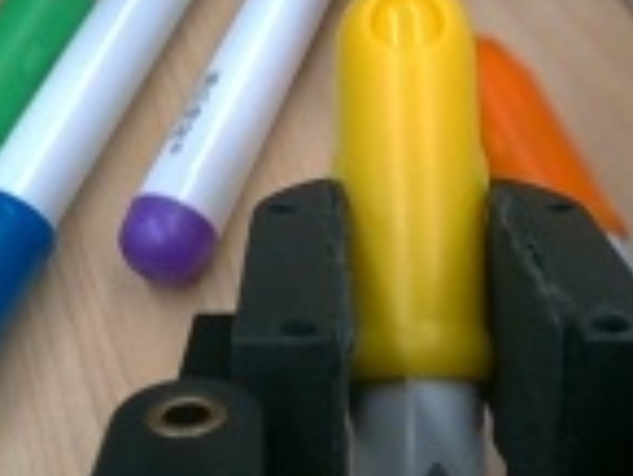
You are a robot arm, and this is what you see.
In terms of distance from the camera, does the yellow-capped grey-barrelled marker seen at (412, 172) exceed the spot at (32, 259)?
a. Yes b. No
b

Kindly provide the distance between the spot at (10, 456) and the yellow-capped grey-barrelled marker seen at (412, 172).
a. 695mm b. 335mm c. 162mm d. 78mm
d

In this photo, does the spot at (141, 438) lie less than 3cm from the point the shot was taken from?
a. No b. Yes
a

